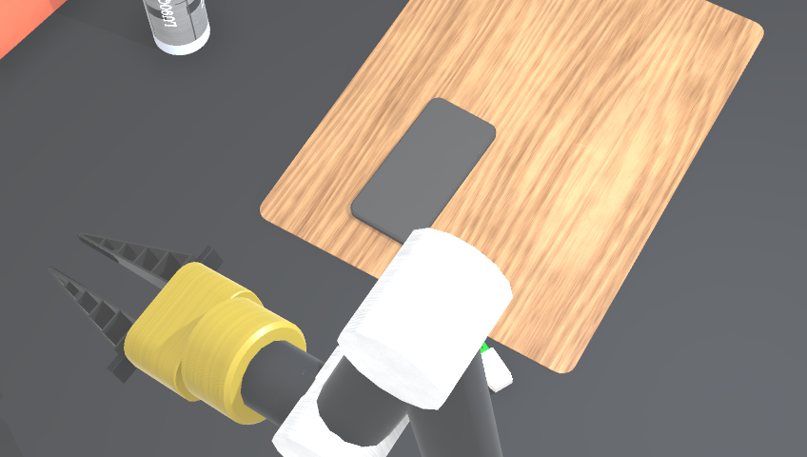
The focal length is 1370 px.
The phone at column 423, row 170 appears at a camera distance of 47 in.
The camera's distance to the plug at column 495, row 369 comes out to 44 in.
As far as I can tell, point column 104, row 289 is 46 in from the camera.
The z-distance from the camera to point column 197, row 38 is 50 in.
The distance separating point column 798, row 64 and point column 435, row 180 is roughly 14 in.
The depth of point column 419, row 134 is 48 in.
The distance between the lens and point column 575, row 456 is 43 in.
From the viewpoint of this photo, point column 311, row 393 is 33 in away.
